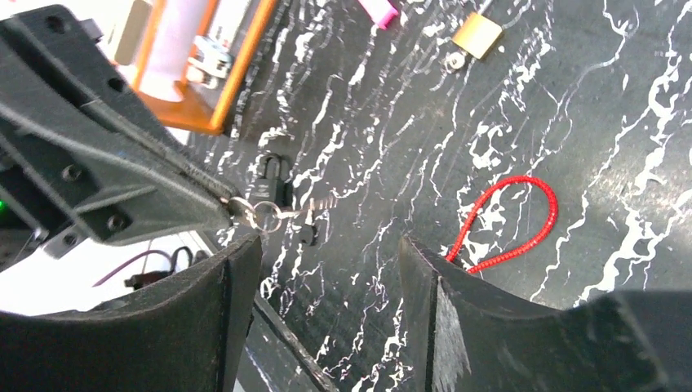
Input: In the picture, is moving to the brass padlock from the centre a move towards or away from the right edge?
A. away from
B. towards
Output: B
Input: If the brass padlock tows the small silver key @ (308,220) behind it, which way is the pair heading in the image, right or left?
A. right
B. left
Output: A
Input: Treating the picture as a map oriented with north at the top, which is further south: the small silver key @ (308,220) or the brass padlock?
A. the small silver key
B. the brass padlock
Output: A
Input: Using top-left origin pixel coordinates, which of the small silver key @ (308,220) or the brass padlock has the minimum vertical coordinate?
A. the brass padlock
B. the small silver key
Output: A
